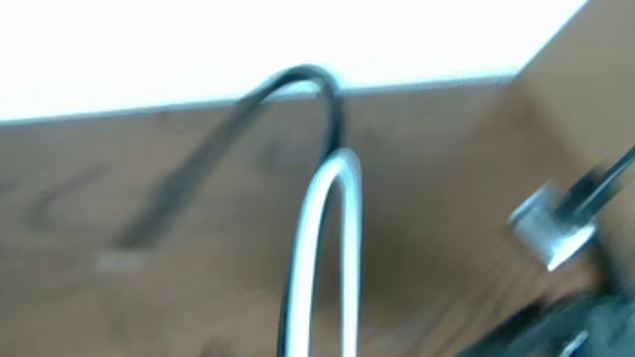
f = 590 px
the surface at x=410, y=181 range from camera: 74 cm
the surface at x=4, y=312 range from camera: 43 cm
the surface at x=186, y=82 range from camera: 61 cm
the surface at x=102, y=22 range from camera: 49 cm
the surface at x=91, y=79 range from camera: 54 cm
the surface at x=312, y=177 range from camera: 66 cm
